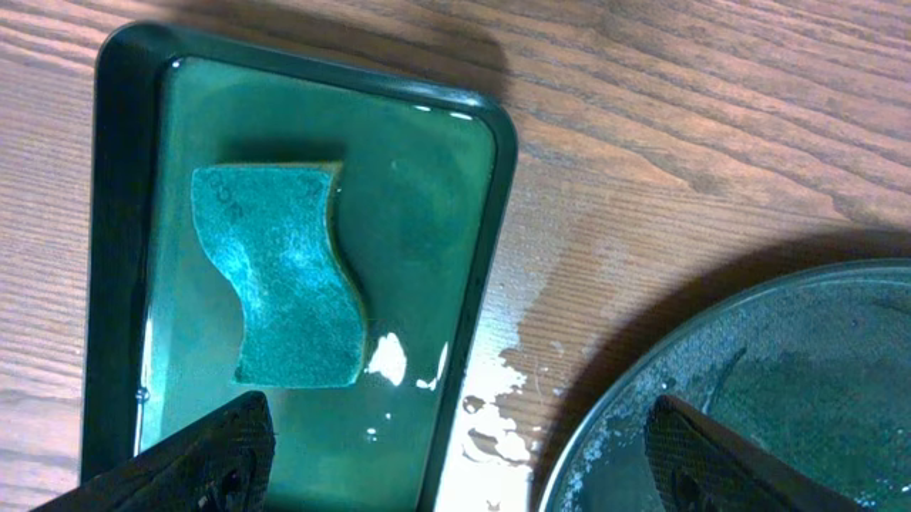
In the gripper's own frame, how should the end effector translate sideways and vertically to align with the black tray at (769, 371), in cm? The alignment correction needed for the black tray at (769, 371) in the tool frame is 17.9cm to the right and 10.3cm down.
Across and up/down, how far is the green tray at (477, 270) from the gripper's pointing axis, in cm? The alignment correction needed for the green tray at (477, 270) in gripper coordinates is 1.1cm to the right and 4.2cm down.
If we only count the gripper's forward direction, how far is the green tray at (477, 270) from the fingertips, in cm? 14.6cm in the pointing direction.
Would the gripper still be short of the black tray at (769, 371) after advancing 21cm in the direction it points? No
